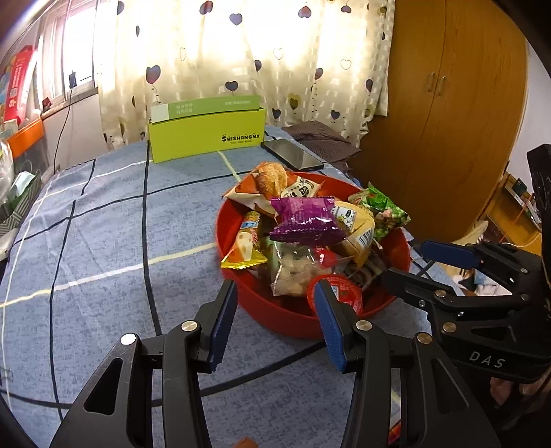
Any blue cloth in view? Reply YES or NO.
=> YES
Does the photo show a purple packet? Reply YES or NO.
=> YES
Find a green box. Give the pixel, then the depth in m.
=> x=207, y=134, 0.414 meters
